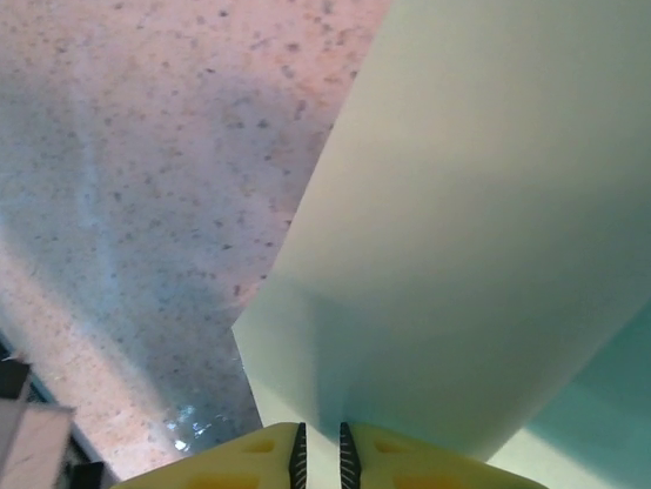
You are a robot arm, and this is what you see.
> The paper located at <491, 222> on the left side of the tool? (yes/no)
no
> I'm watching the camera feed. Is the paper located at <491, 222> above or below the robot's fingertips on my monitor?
above
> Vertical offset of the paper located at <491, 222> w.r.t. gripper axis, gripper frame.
4.9 cm up
